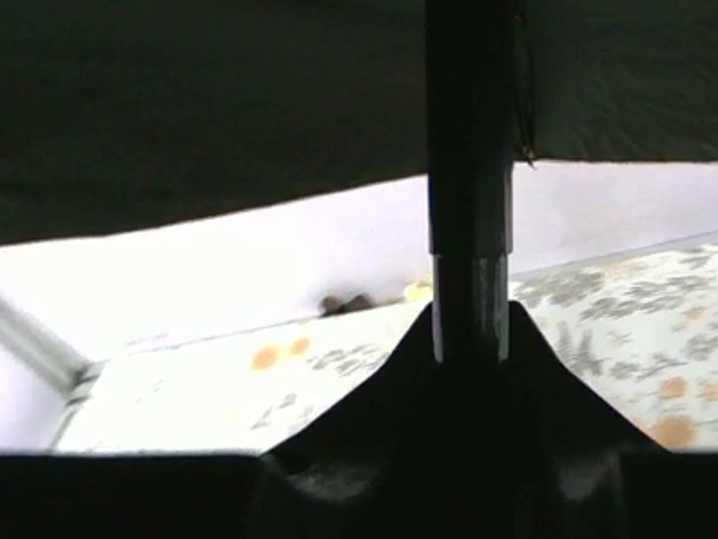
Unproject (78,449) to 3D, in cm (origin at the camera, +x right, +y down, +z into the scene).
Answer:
(-28.1, 18.2, 86.2)

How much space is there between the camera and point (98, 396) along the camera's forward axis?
913 millimetres

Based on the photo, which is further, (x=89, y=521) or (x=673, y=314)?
(x=673, y=314)

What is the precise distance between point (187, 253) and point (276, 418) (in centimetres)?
19.3

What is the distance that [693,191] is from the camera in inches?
24.20

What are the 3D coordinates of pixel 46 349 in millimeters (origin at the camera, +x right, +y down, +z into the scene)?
(-356, 90, 975)

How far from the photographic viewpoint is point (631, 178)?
0.623 m

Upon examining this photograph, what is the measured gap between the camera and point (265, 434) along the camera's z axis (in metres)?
0.733

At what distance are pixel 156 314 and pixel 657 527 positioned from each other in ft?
2.951

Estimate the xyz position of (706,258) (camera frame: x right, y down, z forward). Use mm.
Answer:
(285, -8, 610)

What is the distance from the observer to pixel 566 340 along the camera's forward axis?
0.628 metres

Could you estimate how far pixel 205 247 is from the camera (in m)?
0.801

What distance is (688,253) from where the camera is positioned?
2.047ft

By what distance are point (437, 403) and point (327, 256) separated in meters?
0.678

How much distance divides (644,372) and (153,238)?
0.490 meters

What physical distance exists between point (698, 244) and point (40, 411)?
0.758 m

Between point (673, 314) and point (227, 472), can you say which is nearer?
point (227, 472)

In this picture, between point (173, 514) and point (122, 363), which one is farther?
point (122, 363)

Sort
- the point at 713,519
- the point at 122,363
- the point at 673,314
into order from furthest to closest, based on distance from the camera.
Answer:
the point at 122,363 > the point at 673,314 > the point at 713,519

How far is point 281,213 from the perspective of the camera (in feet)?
2.438

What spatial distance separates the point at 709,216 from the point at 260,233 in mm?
413

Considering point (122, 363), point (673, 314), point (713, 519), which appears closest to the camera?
point (713, 519)

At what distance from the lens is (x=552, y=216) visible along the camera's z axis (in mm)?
669
